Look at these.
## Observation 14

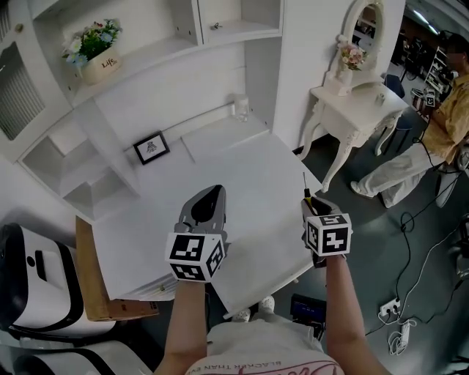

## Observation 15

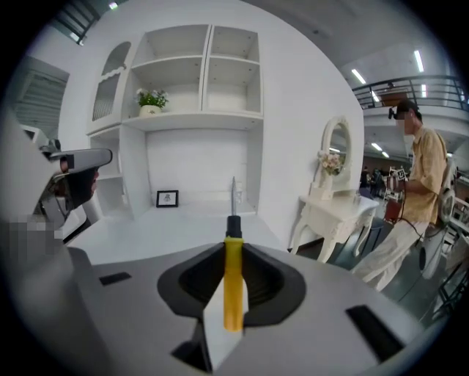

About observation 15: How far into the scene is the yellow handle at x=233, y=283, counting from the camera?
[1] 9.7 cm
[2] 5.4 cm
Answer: 1
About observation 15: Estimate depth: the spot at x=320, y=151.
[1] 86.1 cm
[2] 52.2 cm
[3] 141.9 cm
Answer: 1
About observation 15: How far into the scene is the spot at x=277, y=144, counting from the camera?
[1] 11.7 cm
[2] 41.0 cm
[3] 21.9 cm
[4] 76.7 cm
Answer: 4
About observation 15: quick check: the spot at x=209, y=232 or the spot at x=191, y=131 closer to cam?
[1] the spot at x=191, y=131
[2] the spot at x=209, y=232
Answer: 2
